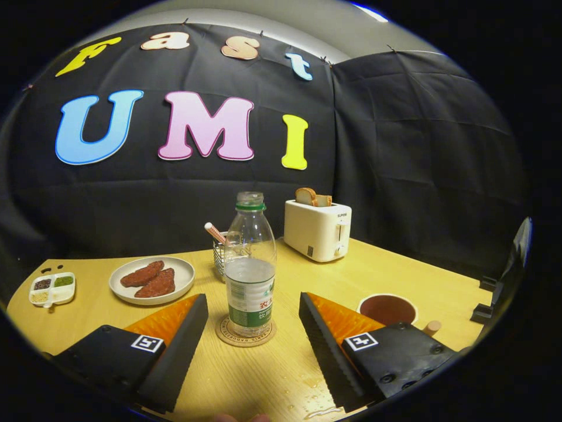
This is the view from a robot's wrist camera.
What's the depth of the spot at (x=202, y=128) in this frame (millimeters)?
544 millimeters or so.
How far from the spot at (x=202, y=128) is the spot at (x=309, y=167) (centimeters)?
Roughly 54.7 centimeters.
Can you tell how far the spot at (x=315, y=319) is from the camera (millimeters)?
100 millimeters.
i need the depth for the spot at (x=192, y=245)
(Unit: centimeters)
57.3 centimeters.
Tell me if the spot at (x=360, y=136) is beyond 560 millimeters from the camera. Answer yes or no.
Yes.
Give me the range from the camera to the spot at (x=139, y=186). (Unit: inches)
That's 17.4 inches.
